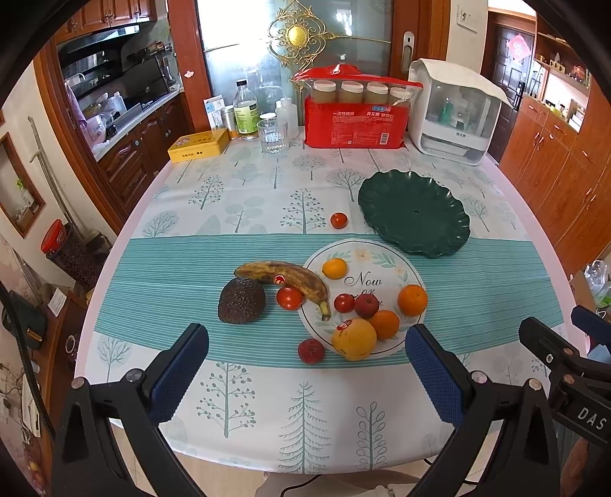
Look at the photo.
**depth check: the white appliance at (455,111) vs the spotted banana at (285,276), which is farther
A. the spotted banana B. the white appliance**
B.

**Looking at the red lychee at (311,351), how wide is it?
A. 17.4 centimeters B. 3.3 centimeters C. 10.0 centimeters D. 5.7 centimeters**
B.

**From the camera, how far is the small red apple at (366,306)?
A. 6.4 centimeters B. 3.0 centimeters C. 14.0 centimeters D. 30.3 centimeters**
D.

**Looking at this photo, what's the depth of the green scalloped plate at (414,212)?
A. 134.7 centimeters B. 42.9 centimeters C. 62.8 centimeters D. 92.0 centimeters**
B.

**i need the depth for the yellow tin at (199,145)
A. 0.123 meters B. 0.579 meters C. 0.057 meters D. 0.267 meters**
B.

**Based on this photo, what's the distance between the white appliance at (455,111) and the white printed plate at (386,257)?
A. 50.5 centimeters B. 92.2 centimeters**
A.

